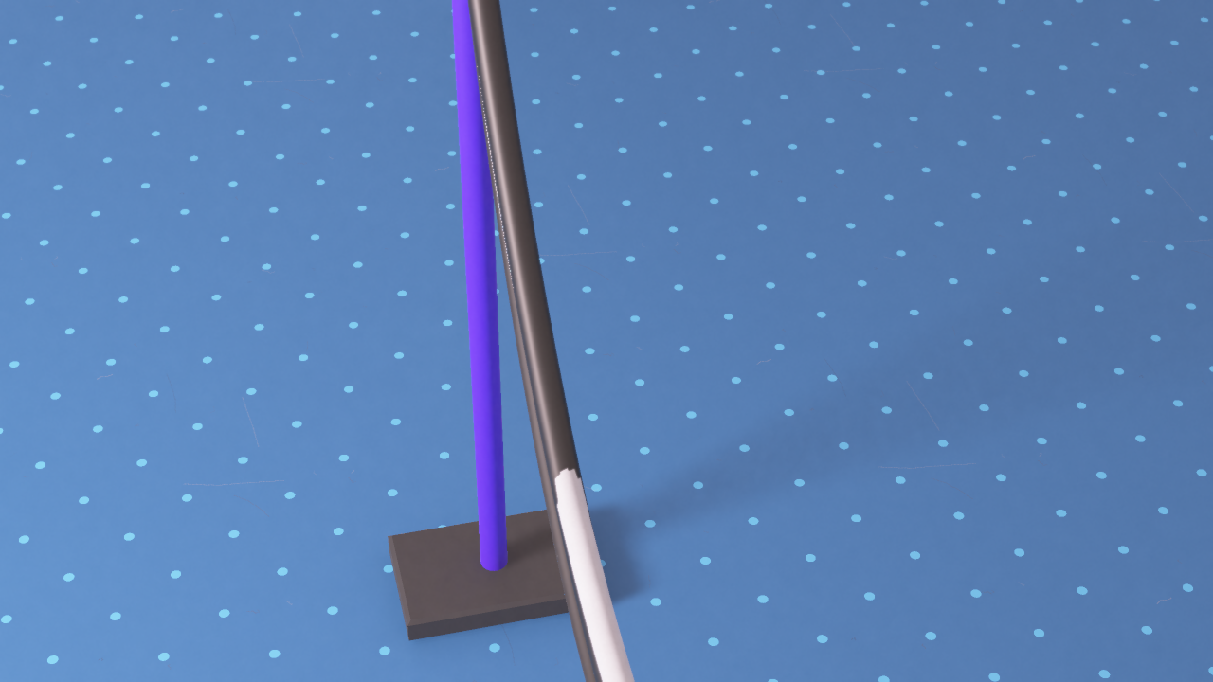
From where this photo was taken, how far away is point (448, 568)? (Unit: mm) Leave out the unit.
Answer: 1089
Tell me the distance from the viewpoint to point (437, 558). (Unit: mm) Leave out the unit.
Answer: 1094
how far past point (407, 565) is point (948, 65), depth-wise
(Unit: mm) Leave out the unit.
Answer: 356
